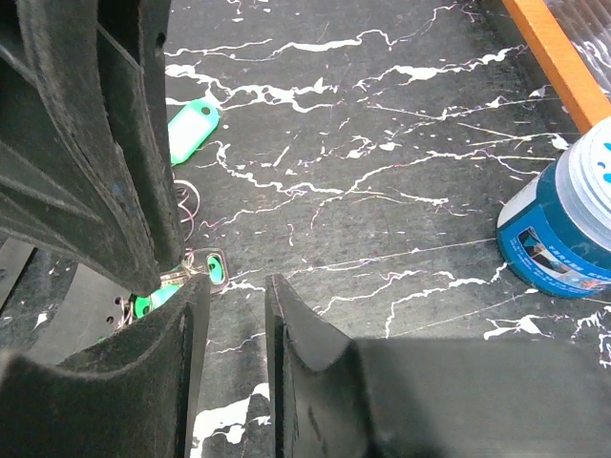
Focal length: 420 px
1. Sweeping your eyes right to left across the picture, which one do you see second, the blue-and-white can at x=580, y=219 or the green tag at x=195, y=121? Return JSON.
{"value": "the green tag"}
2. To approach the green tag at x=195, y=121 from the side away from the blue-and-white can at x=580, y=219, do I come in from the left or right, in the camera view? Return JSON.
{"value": "left"}
